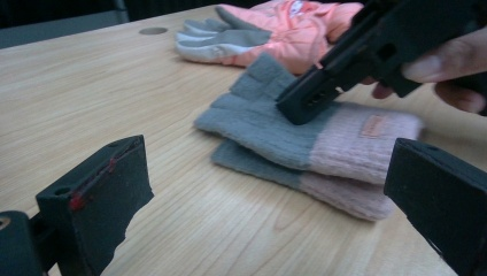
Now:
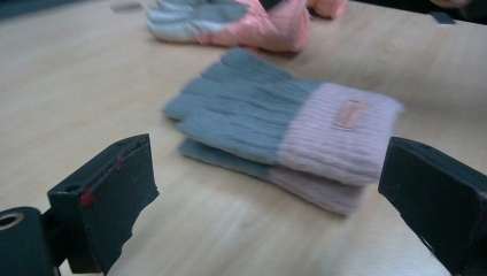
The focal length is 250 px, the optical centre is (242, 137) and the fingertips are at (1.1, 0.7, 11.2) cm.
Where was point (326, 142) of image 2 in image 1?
[355, 147]
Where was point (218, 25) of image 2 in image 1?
[243, 48]
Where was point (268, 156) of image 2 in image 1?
[300, 159]
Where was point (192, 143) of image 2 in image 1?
[224, 152]
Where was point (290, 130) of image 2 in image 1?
[318, 140]
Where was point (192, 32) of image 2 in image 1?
[217, 54]
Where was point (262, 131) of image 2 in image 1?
[292, 141]
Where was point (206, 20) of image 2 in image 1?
[231, 43]
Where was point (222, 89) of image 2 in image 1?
[250, 104]
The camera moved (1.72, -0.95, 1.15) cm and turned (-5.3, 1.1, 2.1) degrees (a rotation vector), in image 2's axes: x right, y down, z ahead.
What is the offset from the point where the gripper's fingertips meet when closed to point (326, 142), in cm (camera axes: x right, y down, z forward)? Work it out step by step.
In image 1: (355, 147)
Lens distortion: small
Corrected for the turn = (355, 147) rotated by (5.3, -1.1, -2.1) degrees = (349, 120)
Disparity in x = 349 − 326 = 23 px
Pixels from centre = 349 − 242 = 107 px
Depth = (focal length × move right − pixels from centre × move ahead) ÷ disparity = (250 × 1.72 − 107 × 1.15) ÷ 23 = (430 − 123.05) ÷ 23 = 306.95 ÷ 23 = 13.3 cm
Right of the camera = (x − centre x) × depth ÷ focal length = (326 − 242) × 13.3 ÷ 250 = 4.5 cm
Down from the camera = (y − centre y) × depth ÷ focal length = (142 − 137) × 13.3 ÷ 250 = 0.3 cm
Offset = (right, down, depth) − fingertips = (4.5, 0.3, 13.3) − (1.1, 0.7, 11.2) = (3.4, -0.4, 2.1) cm
Is that point where the fingertips would close? no
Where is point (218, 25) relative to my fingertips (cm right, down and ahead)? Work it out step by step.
In image 1: (243, 48)
Lens distortion: small
Corrected for the turn = (243, 48) rotated by (5.3, -1.1, -2.1) degrees = (234, 21)
Disparity in x = 234 − 218 = 16 px
Pixels from centre = 234 − 242 = -8 px
Depth = (focal length × move right − pixels from centre × move ahead) ÷ disparity = (250 × 1.72 − (-8) × 1.15) ÷ 16 = (430 − (-9.2)) ÷ 16 = 439.2 ÷ 16 = 27.4 cm
Right of the camera = (x − centre x) × depth ÷ focal length = (218 − 242) × 27.4 ÷ 250 = -2.6 cm
Down from the camera = (y − centre y) × depth ÷ focal length = (25 − 137) × 27.4 ÷ 250 = -12.3 cm
Offset = (right, down, depth) − fingertips = (-2.6, -12.3, 27.4) − (1.1, 0.7, 11.2) = (-3.7, -13.0, 16.2) cm
Is that point where the fingertips would close? no
